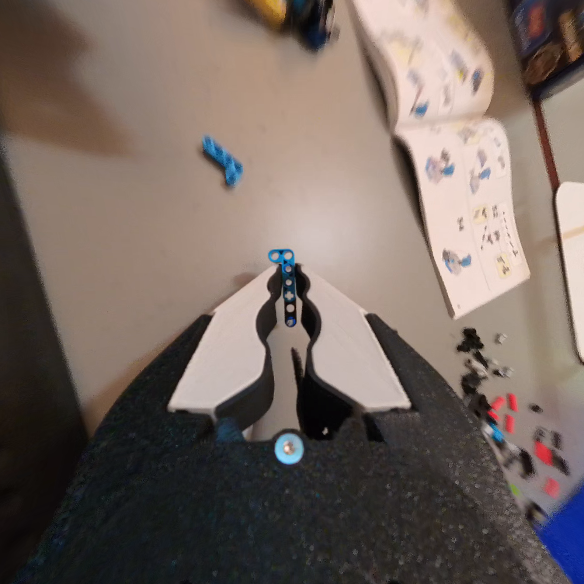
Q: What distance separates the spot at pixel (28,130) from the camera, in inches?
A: roughly 5.5 in
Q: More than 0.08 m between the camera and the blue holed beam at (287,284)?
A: yes
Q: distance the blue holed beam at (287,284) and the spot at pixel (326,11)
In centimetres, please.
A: roughly 22.6 cm
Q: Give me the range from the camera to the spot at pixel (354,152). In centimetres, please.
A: roughly 21.2 cm
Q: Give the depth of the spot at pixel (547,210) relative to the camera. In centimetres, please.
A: roughly 29.4 cm
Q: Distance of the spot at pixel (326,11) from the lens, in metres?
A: roughly 0.195 m
